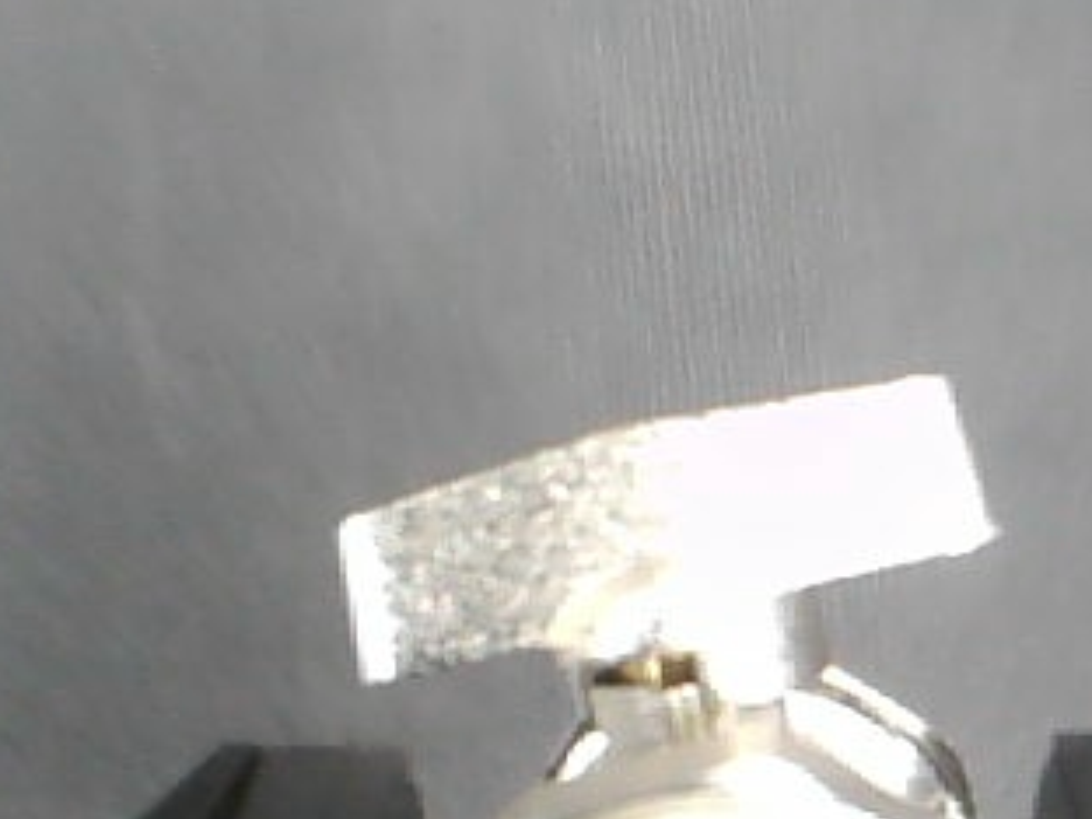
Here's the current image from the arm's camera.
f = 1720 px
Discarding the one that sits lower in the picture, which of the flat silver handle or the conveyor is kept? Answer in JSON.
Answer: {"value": "the conveyor"}
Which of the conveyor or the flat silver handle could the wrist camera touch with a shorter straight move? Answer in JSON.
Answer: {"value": "the flat silver handle"}
